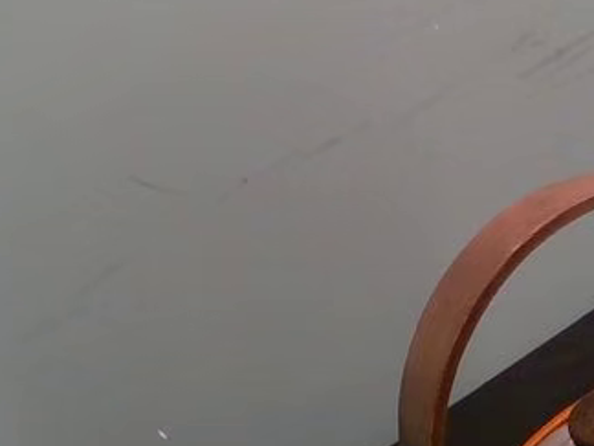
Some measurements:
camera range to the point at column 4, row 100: 0.34 m
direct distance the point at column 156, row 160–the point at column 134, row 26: 0.07 m
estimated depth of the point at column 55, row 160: 0.36 m
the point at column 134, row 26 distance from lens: 0.35 m
